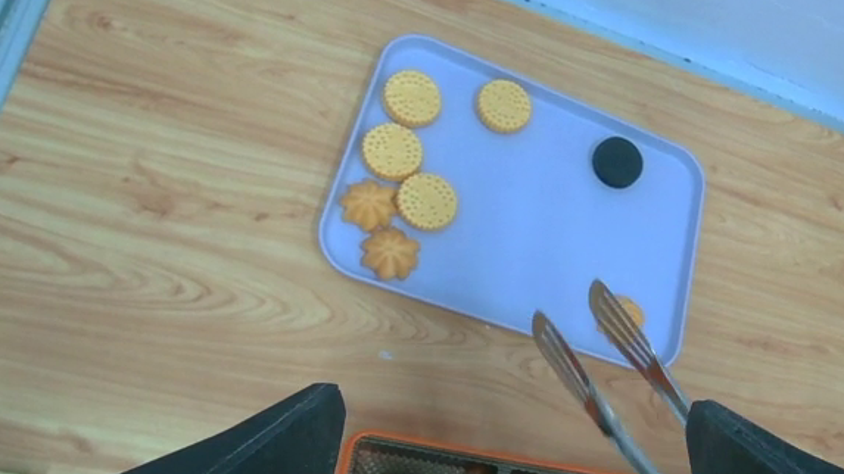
**Question:** If I'm looking through this camera, how far away is the lilac tray?
**Answer:** 0.536 m

**Question:** is the golden cookie at (388, 143) over 0.1 m wide
**Answer:** no

**Question:** What's the biggest dimension of the lilac tray?
**Answer:** 0.309 m

**Question:** Please estimate how far the lilac tray at (548, 231) lies from the golden cookie at (388, 143).
**Answer:** 0.148 m

